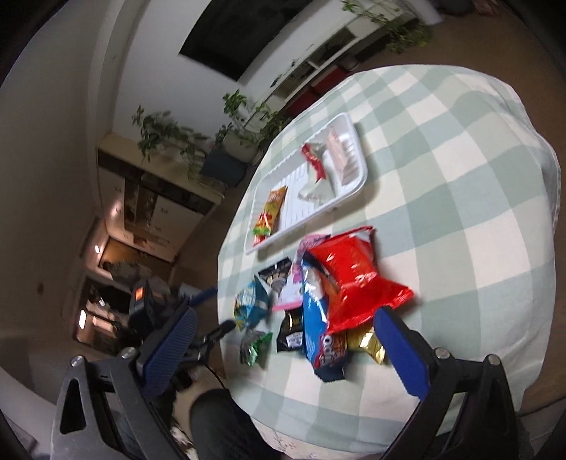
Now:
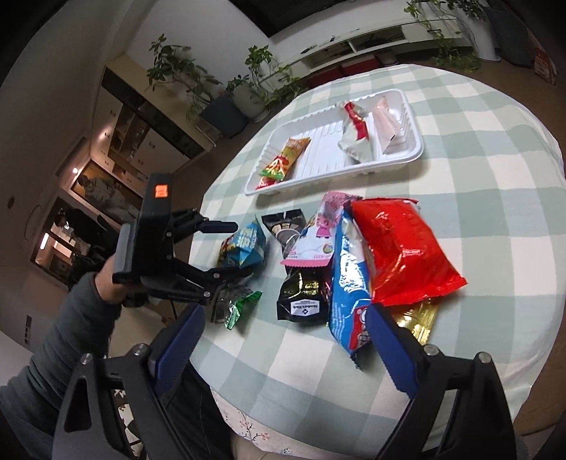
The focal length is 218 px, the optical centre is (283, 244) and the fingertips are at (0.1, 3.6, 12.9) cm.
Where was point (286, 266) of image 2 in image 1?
[280, 310]
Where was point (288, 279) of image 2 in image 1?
[284, 318]
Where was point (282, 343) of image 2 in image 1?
[291, 369]
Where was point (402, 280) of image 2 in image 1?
[348, 308]
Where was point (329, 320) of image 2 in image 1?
[305, 348]
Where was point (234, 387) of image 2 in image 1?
[263, 410]
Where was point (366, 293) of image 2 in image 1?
[326, 323]
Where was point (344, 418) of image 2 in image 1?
[342, 421]
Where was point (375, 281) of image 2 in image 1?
[329, 313]
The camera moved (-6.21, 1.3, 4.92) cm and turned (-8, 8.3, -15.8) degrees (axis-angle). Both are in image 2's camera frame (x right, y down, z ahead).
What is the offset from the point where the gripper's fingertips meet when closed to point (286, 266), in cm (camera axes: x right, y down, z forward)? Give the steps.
Match in image 1: (280, 310)
Lens distortion: small
With the camera's turn undone = (280, 310) rotated by (8, -8.3, 15.8) degrees = (235, 272)
Shift in x = 235 - 286 = -51 px
Pixels from centre = 235 - 283 = -48 px
Depth = (focal length × move right - pixels from centre × move ahead) / shift = (218 × (-6.21) - (-48) × 4.92) / (-51) = (-1353.78 - (-236.16)) / (-51) = -1117.62 / (-51) = 21.9 cm
Right of the camera = (x - centre x) × depth / focal length = (286 - 283) × 21.9 / 218 = 0.3 cm
Down from the camera = (y - centre y) × depth / focal length = (266 - 244) × 21.9 / 218 = 2.2 cm
Offset = (right, down, depth) - fingertips = (0.3, 2.2, 21.9) - (0.1, 3.6, 12.9) = (0.2, -1.4, 9.0) cm
Between the fingers? no
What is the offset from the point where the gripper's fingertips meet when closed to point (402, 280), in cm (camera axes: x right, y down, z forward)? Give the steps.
Match in image 1: (348, 308)
Lens distortion: too large to triangulate
Estimated depth ≈ 12.3 cm
Right of the camera ≈ 7.6 cm
Down from the camera ≈ 2.3 cm
Offset = (right, down, depth) - fingertips = (7.6, 2.3, 12.3) - (0.1, 3.6, 12.9) = (7.5, -1.3, -0.6) cm
Between the fingers? no
